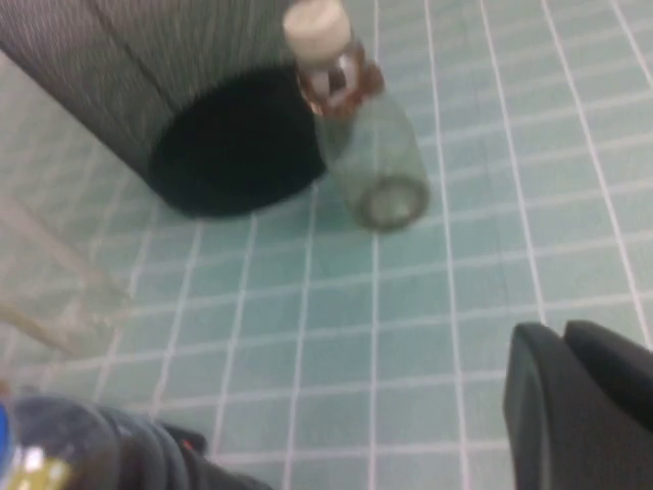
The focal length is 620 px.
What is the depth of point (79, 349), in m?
0.46
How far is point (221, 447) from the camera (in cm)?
37.6
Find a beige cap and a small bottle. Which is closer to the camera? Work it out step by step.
Beige cap: at (316, 25), depth ≈ 31.2 cm
Small bottle: at (365, 135), depth ≈ 36.5 cm
Depths: 31.2 < 36.5
Closer to the camera: beige cap
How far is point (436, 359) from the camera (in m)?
0.36
